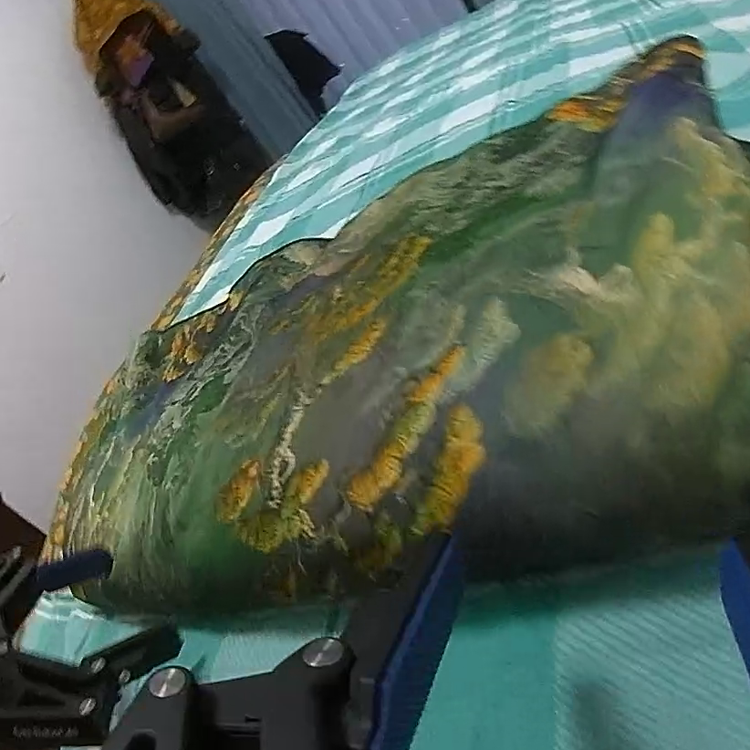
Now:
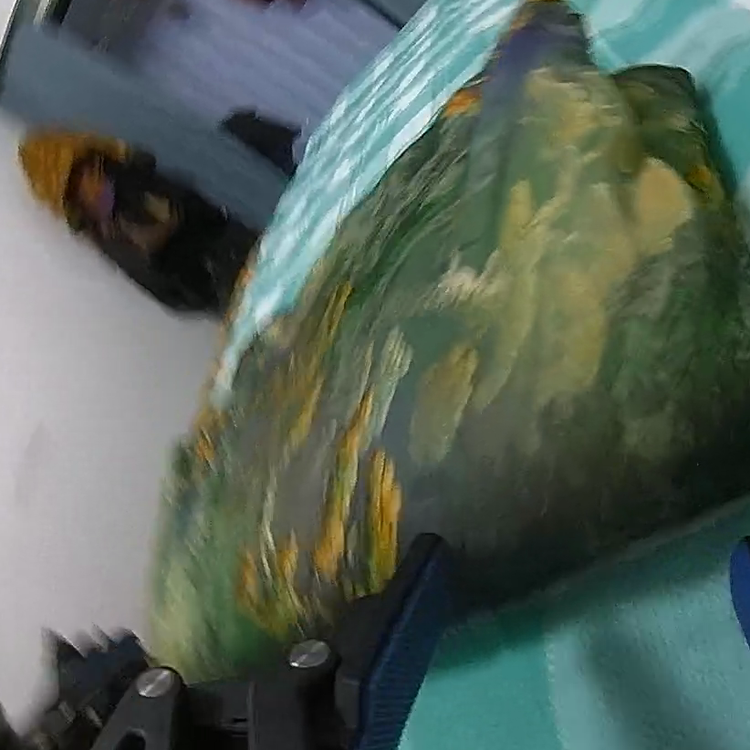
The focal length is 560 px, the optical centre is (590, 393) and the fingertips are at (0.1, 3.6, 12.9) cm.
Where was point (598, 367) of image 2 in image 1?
[714, 393]
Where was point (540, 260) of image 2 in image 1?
[673, 289]
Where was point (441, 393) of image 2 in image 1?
[546, 373]
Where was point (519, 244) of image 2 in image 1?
[651, 268]
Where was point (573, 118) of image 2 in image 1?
[716, 176]
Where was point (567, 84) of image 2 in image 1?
[709, 142]
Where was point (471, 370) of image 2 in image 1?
[582, 362]
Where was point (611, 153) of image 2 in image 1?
[748, 221]
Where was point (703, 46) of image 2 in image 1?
out of view
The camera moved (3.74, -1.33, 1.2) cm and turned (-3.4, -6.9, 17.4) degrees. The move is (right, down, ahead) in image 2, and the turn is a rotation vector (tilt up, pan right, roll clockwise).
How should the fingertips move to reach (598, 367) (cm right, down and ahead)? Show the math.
Match in image 1: (714, 393)
Lens distortion: small
Without the rotation = (714, 393) rotated by (3.4, 6.9, -17.4) degrees = (776, 311)
Disparity in x = 776 - 598 = 178 px
Pixels from centre = 776 - 590 = 186 px
Depth = (focal length * move right - pixels from centre * move ahead) / disparity = (560 * 3.74 - 186 * 1.2) / 178 = (2094.4 - 223.2) / 178 = 1871.2 / 178 = 10.5 cm
Right of the camera = (x - centre x) * depth / focal length = (598 - 590) * 10.5 / 560 = 0.1 cm
Down from the camera = (y - centre y) * depth / focal length = (367 - 393) * 10.5 / 560 = -0.5 cm
Offset = (right, down, depth) - fingertips = (0.1, -0.5, 10.5) - (0.1, 3.6, 12.9) = (0.0, -4.1, -2.4) cm
Would closing now pinch that exact spot? no
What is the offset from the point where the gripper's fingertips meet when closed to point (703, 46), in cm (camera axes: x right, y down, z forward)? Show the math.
Match in image 1: out of view, so can't triangulate
Depth by eye ≈ 22.1 cm
Right of the camera ≈ 5.3 cm
Down from the camera ≈ -16.2 cm
Offset = (right, down, depth) - fingertips = (5.3, -16.2, 22.1) - (0.1, 3.6, 12.9) = (5.2, -19.8, 9.2) cm
Would closing now pinch that exact spot? no
